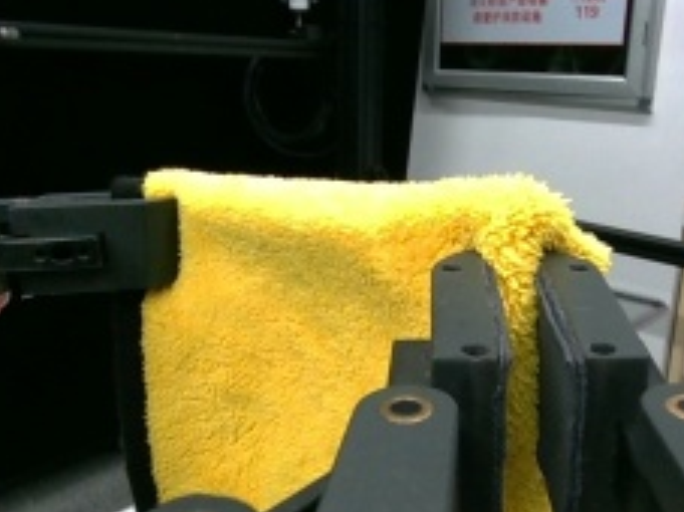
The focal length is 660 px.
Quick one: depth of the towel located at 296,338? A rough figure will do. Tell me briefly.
It's roughly 17 centimeters from the lens.
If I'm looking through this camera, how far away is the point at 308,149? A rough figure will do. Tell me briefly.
Around 167 centimeters.
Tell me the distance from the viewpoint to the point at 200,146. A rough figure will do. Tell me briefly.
It's roughly 151 centimeters from the lens.
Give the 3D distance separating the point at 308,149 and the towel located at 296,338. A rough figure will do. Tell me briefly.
The distance is about 153 centimeters.
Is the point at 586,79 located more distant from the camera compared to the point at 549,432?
yes
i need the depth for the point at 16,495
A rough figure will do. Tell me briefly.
Estimated at 166 centimeters.
